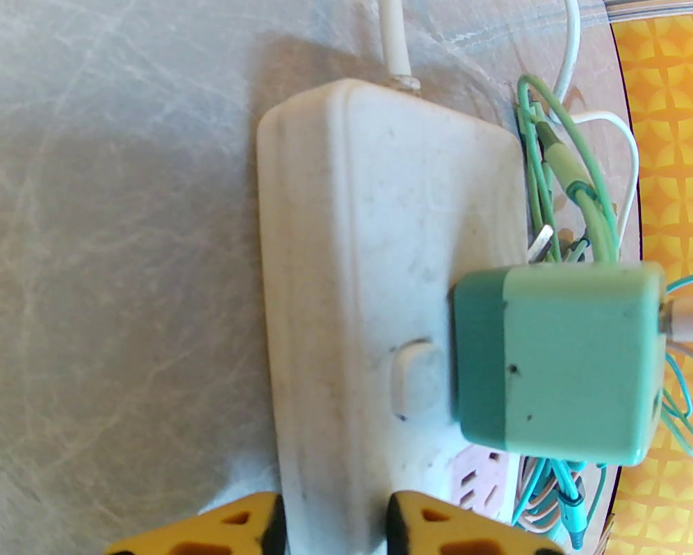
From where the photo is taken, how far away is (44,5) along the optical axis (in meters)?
0.06

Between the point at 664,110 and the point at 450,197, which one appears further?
the point at 664,110

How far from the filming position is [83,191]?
75mm

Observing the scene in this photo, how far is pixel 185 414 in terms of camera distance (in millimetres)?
92

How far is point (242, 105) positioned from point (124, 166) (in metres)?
0.03

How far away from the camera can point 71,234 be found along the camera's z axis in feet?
0.24

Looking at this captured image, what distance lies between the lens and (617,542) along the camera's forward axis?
1.700ft

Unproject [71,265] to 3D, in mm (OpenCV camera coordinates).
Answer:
(-50, -2, 74)

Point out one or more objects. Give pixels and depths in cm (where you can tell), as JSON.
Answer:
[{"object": "white cord", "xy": [390, 1]}, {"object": "white switch button", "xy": [416, 377], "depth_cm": 9.6}, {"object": "mint-green adapter cube", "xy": [559, 363], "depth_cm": 9.0}]

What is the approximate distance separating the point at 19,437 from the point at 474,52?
0.20 m

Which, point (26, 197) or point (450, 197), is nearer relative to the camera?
point (26, 197)

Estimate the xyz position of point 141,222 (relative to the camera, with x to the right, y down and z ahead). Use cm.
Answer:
(-4.0, -1.1, 8.4)

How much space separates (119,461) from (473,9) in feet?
0.69

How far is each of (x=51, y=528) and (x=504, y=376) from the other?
0.10 meters

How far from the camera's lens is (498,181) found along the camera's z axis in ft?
0.41

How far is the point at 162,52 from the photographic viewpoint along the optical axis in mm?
84

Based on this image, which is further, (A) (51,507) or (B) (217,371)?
(B) (217,371)

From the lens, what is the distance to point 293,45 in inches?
4.25
